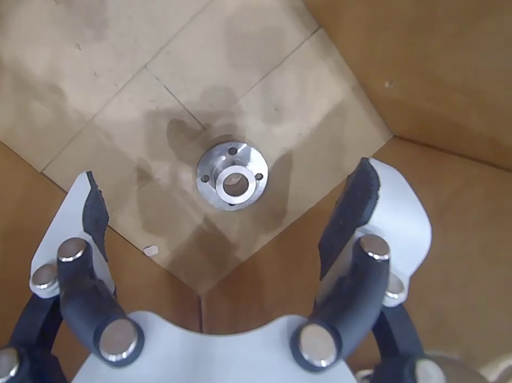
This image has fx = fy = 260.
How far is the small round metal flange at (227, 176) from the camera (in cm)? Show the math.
Physical span ≈ 5.6 cm
Opposite edges: (199, 191), (264, 159)
Apparent span = √((264 − 199)² + (191 − 159)²) = 72 px
Distance = focal length × physical span ÷ apparent span = 260 × 5.6 ÷ 72 = 20.2 cm
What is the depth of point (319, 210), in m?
0.22
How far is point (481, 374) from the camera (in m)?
0.09
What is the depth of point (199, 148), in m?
0.20
